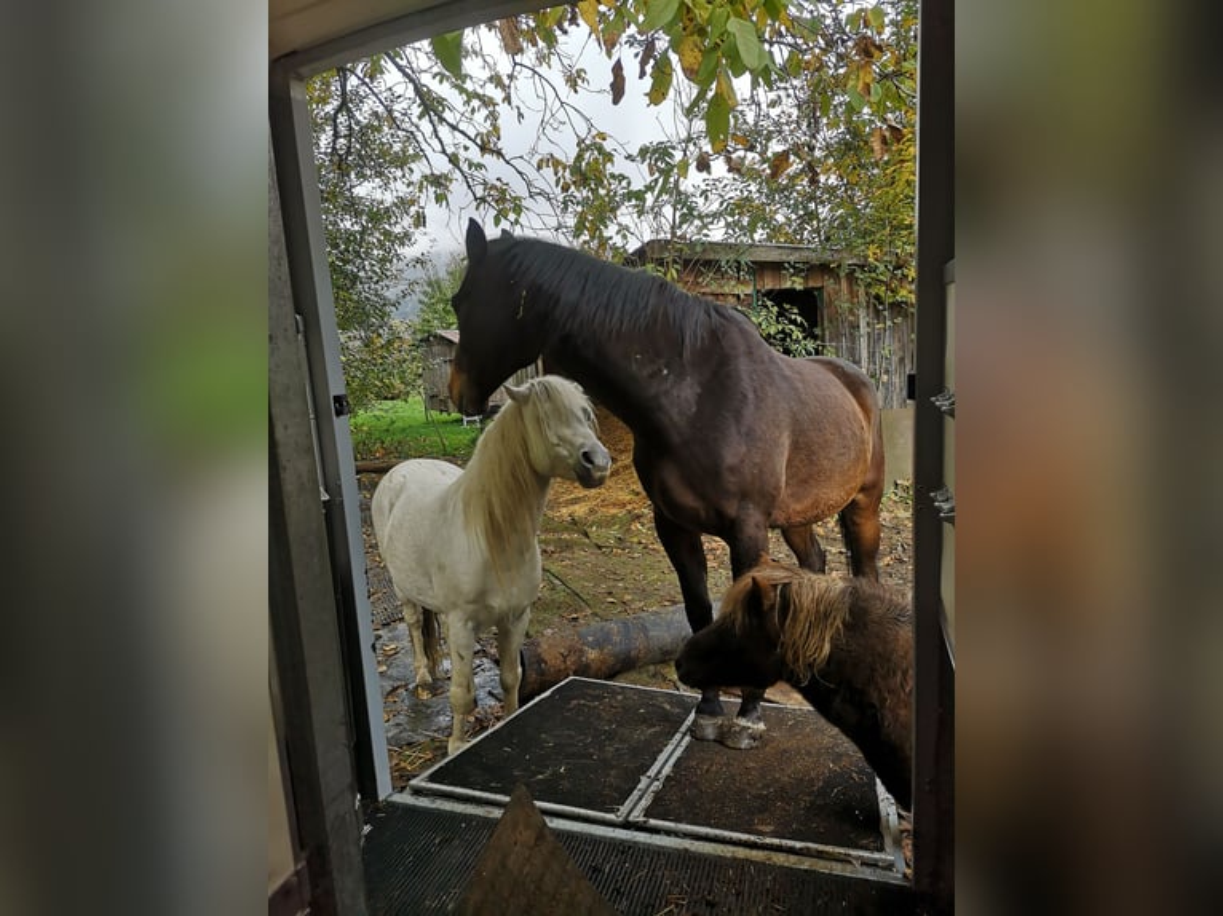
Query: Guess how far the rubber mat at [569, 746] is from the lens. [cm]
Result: 290.6 centimetres
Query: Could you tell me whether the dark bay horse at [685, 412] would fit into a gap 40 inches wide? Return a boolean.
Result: true
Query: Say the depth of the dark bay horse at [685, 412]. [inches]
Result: 105.3 inches
